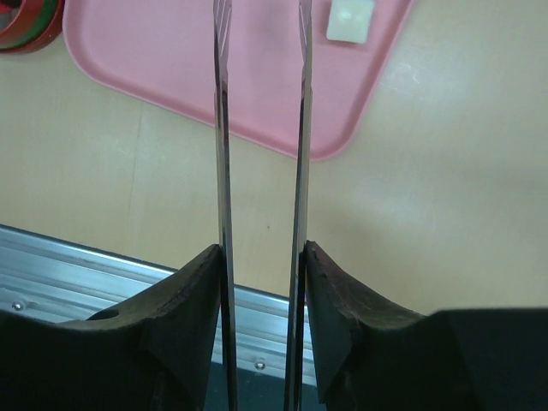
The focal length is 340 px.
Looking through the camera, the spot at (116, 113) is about 26 centimeters away.
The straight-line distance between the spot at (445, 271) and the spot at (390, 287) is 5 centimeters.
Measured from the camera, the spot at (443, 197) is 27 centimeters away.
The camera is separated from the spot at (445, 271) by 29 centimeters.
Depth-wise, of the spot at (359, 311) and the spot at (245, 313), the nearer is the spot at (359, 311).
